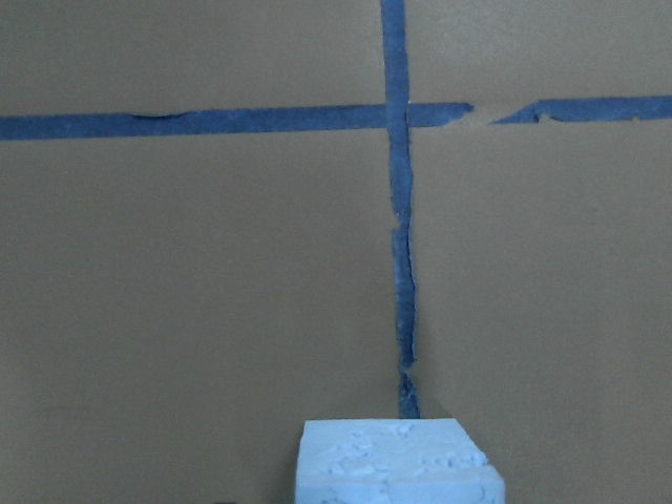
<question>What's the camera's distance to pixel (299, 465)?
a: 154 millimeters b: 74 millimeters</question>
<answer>a: 154 millimeters</answer>
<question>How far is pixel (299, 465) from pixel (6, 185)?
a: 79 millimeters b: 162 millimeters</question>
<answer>b: 162 millimeters</answer>
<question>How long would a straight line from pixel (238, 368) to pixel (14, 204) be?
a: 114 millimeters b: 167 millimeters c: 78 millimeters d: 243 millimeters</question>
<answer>a: 114 millimeters</answer>
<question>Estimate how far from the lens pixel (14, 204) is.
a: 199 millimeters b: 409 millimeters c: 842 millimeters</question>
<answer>a: 199 millimeters</answer>
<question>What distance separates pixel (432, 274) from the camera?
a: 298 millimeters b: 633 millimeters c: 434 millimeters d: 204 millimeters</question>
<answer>d: 204 millimeters</answer>
